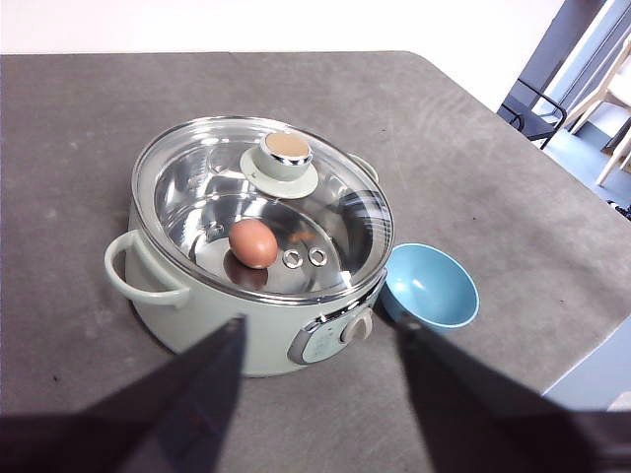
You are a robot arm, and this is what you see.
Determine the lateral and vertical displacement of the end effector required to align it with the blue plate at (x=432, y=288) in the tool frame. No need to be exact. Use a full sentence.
To center the blue plate at (x=432, y=288) on the tool axis, the gripper moves 5 inches right and 7 inches down.
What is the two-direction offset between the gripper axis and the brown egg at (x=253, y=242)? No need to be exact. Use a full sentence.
To center the brown egg at (x=253, y=242) on the tool axis, the gripper moves 3 inches left and 4 inches down.
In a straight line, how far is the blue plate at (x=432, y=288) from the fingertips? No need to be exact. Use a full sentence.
Right now, the blue plate at (x=432, y=288) is 18 inches from the gripper tips.
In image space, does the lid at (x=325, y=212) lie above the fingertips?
Yes.
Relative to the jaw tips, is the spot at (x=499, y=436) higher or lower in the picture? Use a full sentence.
The spot at (x=499, y=436) is lower in the picture.
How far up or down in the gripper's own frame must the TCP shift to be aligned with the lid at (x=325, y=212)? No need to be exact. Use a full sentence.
The TCP, moving up or down in the tool frame to center on the lid at (x=325, y=212), needs to go 3 inches down.
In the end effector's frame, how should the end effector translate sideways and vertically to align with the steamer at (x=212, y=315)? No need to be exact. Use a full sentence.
Aligning the claw with the steamer at (x=212, y=315) in the end effector's frame takes 3 inches left and 4 inches down.
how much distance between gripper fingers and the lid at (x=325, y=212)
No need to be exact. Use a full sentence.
The separation between the fingertips and the lid at (x=325, y=212) measures 15 inches.
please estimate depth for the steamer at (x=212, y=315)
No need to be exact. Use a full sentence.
Judging by eye, the steamer at (x=212, y=315) is 14 inches from the camera.
